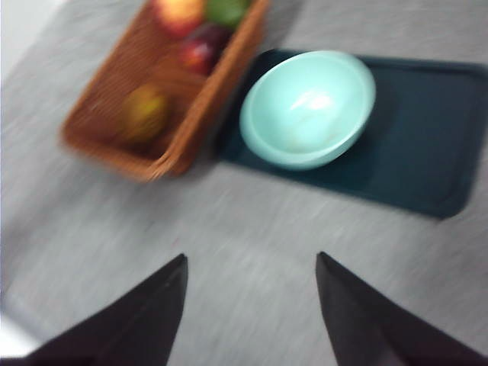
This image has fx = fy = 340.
wrist-cam TCP alignment to the bowl seen at (308, 106) (centimeters) = 6 right and 1 up
the yellow-brown fruit seen at (146, 113) offset left or right of the fingertips (centimeters) = 13 left
the yellow-brown fruit seen at (146, 113) along-axis offset from the gripper tips (centimeters) = 32
